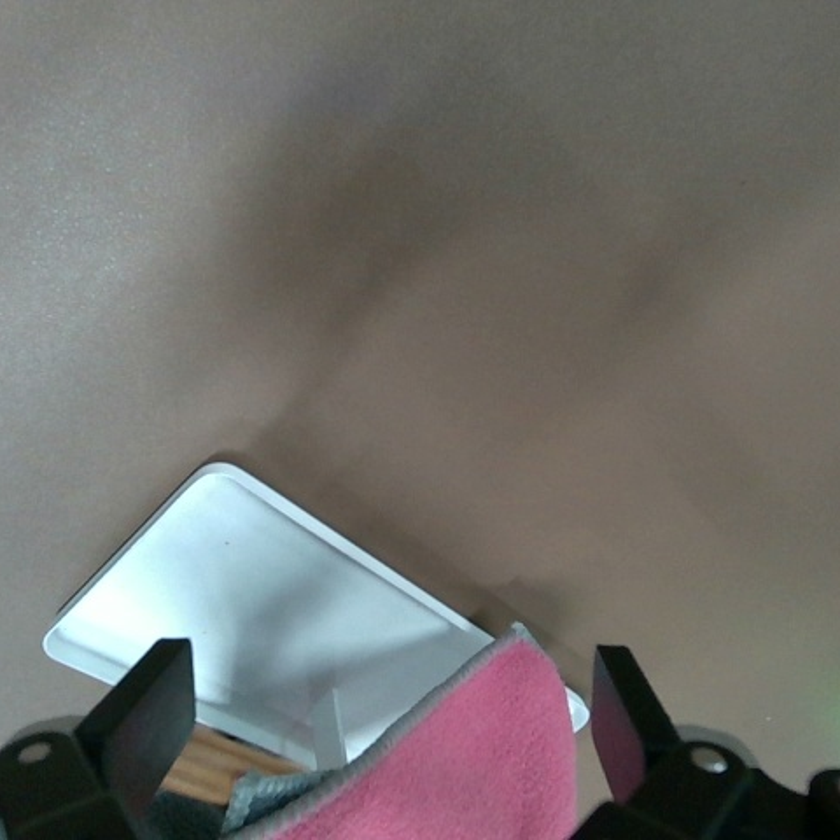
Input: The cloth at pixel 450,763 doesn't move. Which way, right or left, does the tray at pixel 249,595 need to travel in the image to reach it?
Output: right
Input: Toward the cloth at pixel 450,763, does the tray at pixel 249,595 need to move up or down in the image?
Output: down
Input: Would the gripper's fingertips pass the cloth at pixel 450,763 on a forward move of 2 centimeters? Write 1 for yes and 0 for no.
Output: 0
